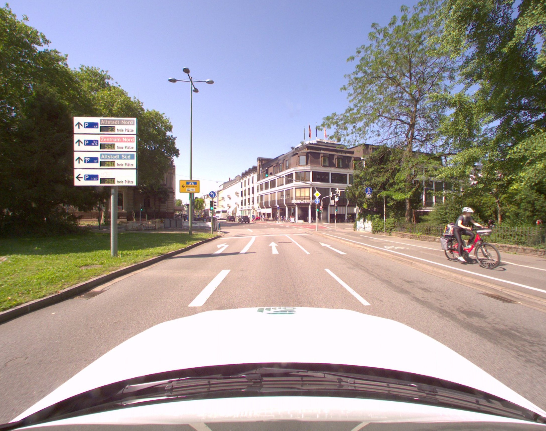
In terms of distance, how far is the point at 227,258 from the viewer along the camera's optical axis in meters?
9.15

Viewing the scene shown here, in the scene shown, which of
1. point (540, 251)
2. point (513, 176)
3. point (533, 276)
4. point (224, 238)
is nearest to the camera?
point (533, 276)

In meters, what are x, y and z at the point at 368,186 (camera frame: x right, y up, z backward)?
(8.83, 2.67, -22.20)

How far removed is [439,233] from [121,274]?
392 inches

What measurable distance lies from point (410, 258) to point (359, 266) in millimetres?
2221

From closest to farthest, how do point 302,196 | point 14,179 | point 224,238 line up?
point 14,179 < point 224,238 < point 302,196

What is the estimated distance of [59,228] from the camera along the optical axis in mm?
15323

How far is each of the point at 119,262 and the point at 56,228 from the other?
454 inches

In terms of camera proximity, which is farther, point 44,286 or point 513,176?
point 513,176

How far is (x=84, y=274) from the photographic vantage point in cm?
595

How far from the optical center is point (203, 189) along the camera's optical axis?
1892 centimetres

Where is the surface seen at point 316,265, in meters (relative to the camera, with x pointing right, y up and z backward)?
(1.39, -1.56, -7.59)

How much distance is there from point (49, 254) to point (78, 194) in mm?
6400

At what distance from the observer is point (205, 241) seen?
15.8 m

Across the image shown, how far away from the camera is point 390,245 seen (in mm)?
12234

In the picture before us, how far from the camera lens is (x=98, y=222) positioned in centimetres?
3982

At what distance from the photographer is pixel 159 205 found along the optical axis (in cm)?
4631

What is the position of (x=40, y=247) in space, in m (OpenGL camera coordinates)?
(-9.52, -1.32, -9.93)

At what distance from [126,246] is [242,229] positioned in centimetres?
1854

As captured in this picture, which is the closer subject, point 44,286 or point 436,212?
point 44,286

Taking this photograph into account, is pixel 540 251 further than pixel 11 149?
No

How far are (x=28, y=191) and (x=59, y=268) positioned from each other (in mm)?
8182

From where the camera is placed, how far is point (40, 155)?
13.8 meters
